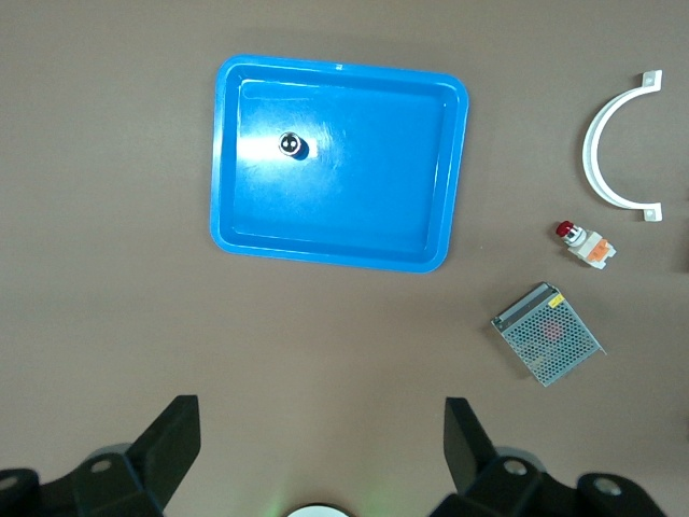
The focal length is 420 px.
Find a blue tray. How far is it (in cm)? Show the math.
Pixel: (333, 242)
Edge pixels: (212, 152), (458, 176)
Span in pixels = √((458 − 212)² + (176 − 152)²) = 247 px
Physical span ≈ 33.7 cm
Depth = focal length × physical span / span in pixels = 420 × 33.7 / 247 = 57.3 cm
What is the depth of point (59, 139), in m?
0.593
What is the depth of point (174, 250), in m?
0.620
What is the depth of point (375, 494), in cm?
69.0
